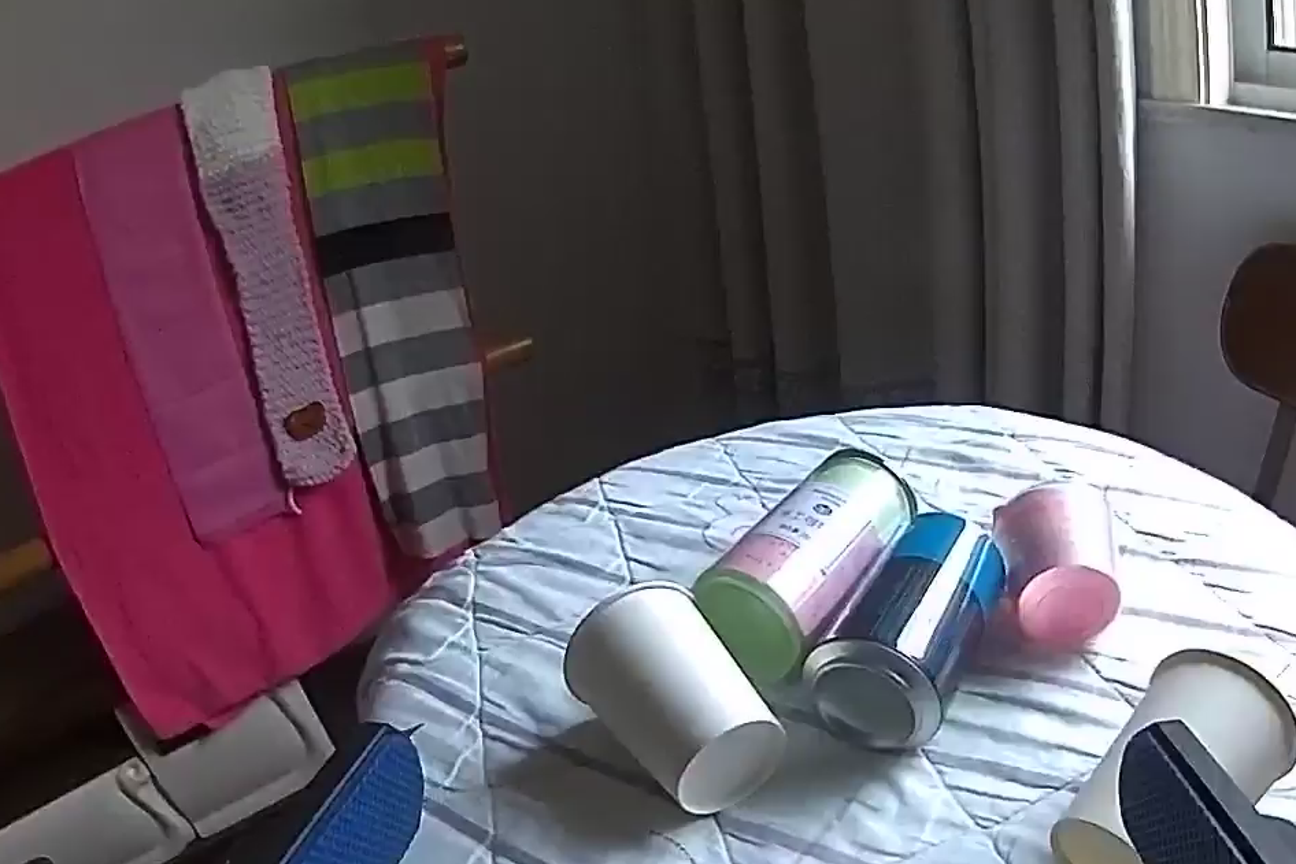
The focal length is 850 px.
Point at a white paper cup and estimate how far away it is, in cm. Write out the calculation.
Pixel: (650, 668)
Edges: (603, 601), (739, 800)
Apparent size = √((739 - 603)² + (800 - 601)²) = 241 px
Actual size ≈ 10.5 cm
Distance from the camera = focal length × actual size / apparent size = 850 × 10.5 / 241 = 37.0 cm
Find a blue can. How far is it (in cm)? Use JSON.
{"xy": [887, 668], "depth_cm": 34.2}
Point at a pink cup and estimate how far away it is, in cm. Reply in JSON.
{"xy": [1054, 531], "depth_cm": 40.8}
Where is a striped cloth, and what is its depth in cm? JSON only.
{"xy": [360, 111], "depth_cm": 97.1}
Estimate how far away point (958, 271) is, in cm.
110.6
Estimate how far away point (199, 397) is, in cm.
91.4
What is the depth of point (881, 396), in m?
1.358
